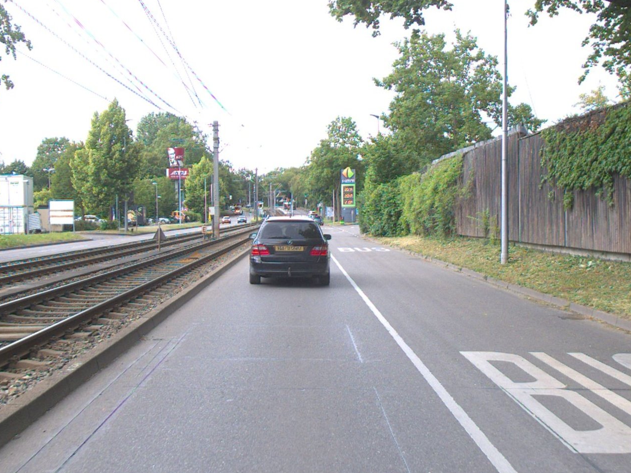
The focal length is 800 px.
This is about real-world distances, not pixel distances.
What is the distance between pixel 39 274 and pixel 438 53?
115 ft

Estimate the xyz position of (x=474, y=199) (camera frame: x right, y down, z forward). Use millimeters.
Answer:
(5719, -1257, 28778)

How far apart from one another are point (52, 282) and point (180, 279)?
2.80m

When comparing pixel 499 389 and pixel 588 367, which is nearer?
pixel 499 389

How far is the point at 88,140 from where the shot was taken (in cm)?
7435

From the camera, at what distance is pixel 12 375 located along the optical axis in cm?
740

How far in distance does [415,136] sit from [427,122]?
2052mm

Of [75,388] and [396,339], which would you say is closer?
[75,388]

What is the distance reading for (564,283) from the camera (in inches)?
619

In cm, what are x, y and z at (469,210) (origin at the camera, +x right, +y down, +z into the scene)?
(569, -91, 2974)

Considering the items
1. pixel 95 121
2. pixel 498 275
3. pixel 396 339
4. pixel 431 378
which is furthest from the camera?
pixel 95 121

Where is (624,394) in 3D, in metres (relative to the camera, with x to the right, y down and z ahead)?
(2.67, 1.30, 6.98)

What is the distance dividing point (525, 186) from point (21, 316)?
49.4ft

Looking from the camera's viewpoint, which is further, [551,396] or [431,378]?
[431,378]

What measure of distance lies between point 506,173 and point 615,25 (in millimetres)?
7387

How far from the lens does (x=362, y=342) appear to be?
9838mm

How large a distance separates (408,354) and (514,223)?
623 inches

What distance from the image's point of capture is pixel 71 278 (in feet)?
60.7

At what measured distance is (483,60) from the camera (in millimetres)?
48955

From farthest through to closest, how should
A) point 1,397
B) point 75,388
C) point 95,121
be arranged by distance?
point 95,121 > point 75,388 > point 1,397

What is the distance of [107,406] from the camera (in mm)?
6365

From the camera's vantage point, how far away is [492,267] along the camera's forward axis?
20708 millimetres

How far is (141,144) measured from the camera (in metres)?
76.8
